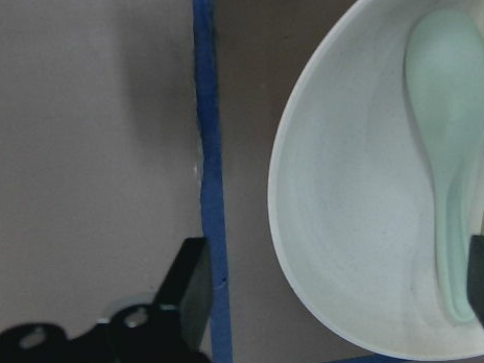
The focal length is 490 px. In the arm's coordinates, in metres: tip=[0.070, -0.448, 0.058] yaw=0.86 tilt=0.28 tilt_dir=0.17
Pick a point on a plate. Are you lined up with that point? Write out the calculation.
Plate: pixel (351, 190)
Spot straight below the gripper: (310, 186)
Offset right in the image: about 0.020 m
Offset up in the image: about -0.009 m
Image right, in the arm's axes = (cos(yaw), sin(yaw)) = (cos(0.86), sin(0.86)) = (0.652, 0.758)
Image up, in the arm's axes = (-sin(yaw), cos(yaw)) = (-0.758, 0.652)
Move = offset right * image right + offset up * image up = 0.020 * (0.652, 0.758) + (-0.009) * (-0.758, 0.652) = (0.020, 0.009) m
Goal = tip + move = (0.070, -0.448) + (0.020, 0.009) = (0.090, -0.439) m
Length of the move = sqrt(0.020^2 + 0.009^2) = 0.022 m
Lined up (within 0.02 m)? 0.022 >= 0.02, so no
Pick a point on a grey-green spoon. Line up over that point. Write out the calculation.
Grey-green spoon: pixel (448, 72)
Spot straight below the gripper: (310, 186)
Offset right in the image: about 0.057 m
Offset up in the image: about 0.045 m
Image right, in the arm's axes = (cos(yaw), sin(yaw)) = (cos(0.86), sin(0.86)) = (0.652, 0.758)
Image up, in the arm's axes = (-sin(yaw), cos(yaw)) = (-0.758, 0.652)
Move = offset right * image right + offset up * image up = 0.057 * (0.652, 0.758) + 0.045 * (-0.758, 0.652) = (0.003, 0.073) m
Goal = tip + move = (0.070, -0.448) + (0.003, 0.073) = (0.073, -0.375) m
Length of the move = sqrt(0.003^2 + 0.073^2) = 0.073 m
Lined up to begin with (within 0.02 m)? 0.073 >= 0.02, so no
